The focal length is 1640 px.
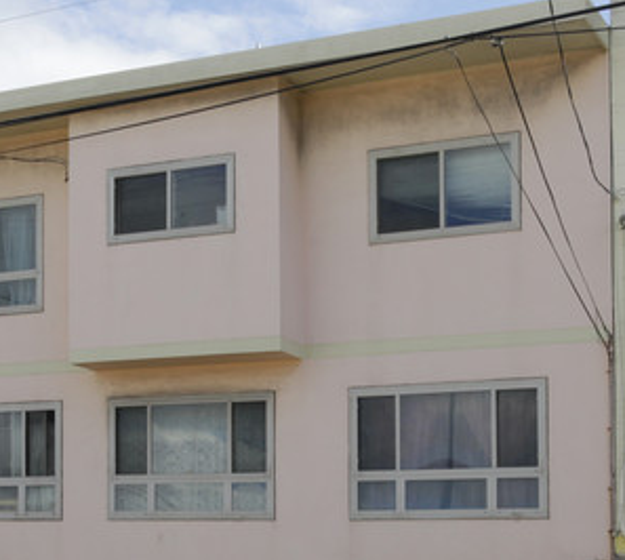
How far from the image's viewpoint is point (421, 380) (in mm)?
17691

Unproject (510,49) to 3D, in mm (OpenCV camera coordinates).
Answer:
(1997, -2331, 17098)

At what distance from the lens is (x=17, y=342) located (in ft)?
65.2

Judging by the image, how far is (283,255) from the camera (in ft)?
58.5

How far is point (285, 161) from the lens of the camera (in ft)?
59.4

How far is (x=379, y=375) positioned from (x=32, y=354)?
4555 millimetres

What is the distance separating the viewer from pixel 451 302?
17.7 metres

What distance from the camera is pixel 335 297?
59.7 ft

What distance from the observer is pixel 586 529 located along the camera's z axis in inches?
659

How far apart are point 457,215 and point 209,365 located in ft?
10.7

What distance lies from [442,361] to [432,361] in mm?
120

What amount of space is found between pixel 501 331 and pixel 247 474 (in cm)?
334

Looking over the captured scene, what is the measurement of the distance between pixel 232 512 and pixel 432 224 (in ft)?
12.9

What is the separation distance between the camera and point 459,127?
702 inches

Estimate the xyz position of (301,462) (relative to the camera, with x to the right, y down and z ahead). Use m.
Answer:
(-0.11, 2.02, 18.15)

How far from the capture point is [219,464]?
18597 millimetres

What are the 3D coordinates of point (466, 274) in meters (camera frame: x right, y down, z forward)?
(1.62, -0.05, 17.65)

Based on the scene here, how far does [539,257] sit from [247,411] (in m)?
3.75
